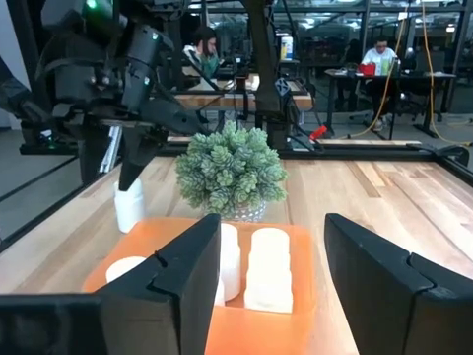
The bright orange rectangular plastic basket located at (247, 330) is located 16 cm from the end effector's fingertips.
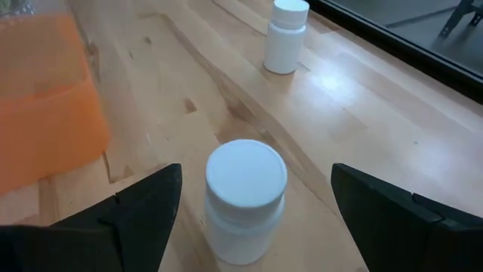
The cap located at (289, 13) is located 19 cm from the end effector's fingertips.
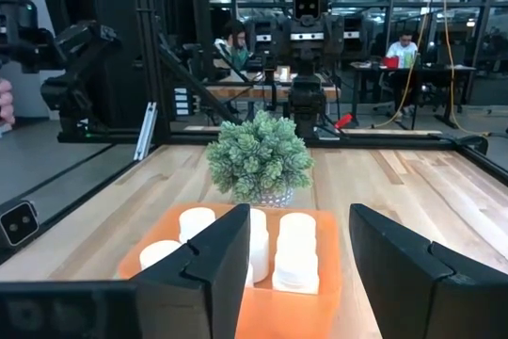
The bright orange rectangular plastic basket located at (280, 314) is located 15 cm from the end effector's fingertips.
